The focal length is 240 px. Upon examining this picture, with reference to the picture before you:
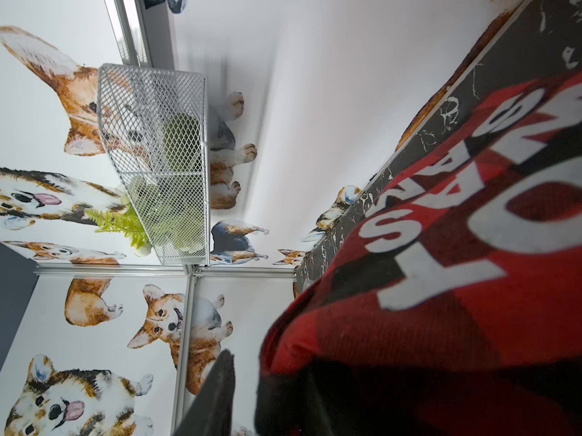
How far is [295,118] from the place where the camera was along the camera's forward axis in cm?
41.0

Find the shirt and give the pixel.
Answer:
[458, 302]

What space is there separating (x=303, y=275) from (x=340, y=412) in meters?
0.861

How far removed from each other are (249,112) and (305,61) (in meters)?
0.109

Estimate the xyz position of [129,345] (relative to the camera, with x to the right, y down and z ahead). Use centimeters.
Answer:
(-54.3, 40.0, 76.3)

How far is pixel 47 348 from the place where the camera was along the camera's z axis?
0.695m

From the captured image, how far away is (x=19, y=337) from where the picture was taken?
2.252 feet

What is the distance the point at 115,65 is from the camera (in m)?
0.262

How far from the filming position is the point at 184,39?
0.960 feet

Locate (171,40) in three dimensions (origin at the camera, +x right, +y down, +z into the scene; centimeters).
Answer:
(-14.9, -20.4, 29.1)

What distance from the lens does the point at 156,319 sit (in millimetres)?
821

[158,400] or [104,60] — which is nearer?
[104,60]

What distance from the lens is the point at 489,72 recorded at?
0.313 metres

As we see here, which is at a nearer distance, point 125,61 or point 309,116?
point 125,61

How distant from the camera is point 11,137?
0.372 m

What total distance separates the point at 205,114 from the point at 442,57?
325mm

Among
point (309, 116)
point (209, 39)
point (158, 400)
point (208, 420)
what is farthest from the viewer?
point (158, 400)

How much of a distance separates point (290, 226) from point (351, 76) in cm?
43.0
